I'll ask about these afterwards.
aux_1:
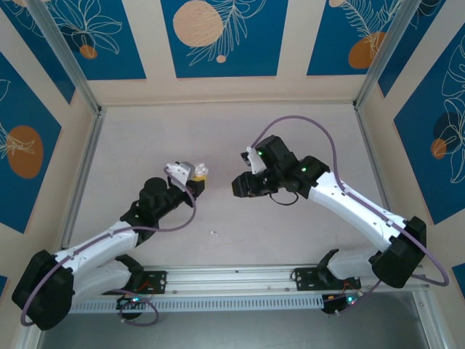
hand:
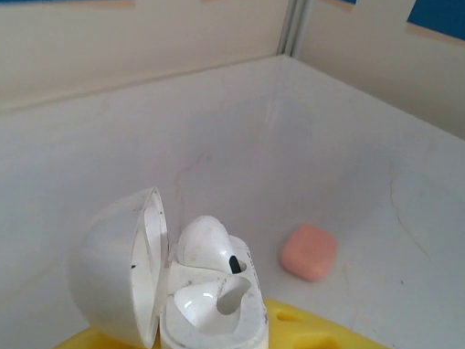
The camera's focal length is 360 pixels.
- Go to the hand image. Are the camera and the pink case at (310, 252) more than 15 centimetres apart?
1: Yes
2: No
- 1
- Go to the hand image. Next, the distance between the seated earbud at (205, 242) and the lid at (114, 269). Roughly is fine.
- 2 centimetres
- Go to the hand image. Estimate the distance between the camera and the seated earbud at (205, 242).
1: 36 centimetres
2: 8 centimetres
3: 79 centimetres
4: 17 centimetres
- 2
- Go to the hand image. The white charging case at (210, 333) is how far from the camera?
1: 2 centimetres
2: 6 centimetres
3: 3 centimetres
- 2
